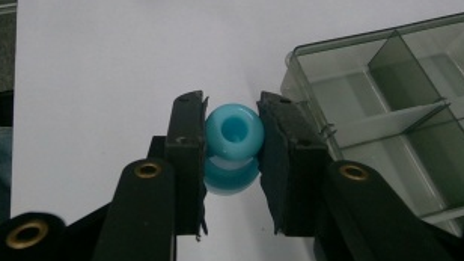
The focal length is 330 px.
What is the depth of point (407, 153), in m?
0.192
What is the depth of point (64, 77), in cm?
21.9
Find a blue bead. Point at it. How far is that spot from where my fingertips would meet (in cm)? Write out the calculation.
Where the fingertips would meet: pixel (224, 112), depth ≈ 11.2 cm
Blue bead: pixel (235, 133), depth ≈ 9.5 cm
Ahead = object depth − fingertip depth = 9.5 − 11.2 = -1.7 cm
Right of the fingertips ≈ 0.2 cm
Down from the fingertips ≈ 0.5 cm
Total distance = √(ahead² + right² + down²) = √((-1.7)² + 0.2² + 0.5²) = 1.8 cm
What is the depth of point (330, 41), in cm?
18.4
